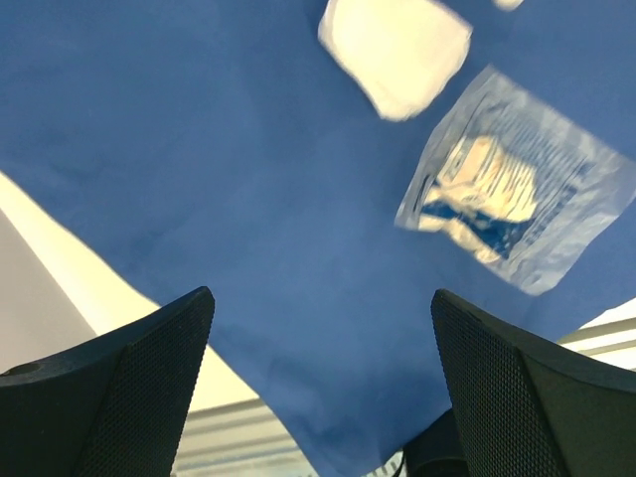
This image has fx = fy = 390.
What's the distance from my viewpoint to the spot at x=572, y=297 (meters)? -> 0.280 m
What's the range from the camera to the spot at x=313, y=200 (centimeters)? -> 26.4 cm
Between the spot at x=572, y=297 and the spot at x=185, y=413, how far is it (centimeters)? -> 27.6 cm
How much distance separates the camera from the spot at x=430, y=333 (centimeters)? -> 30.6 cm
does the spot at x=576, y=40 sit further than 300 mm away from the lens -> No
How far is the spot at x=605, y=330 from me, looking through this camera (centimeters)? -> 29.6 cm
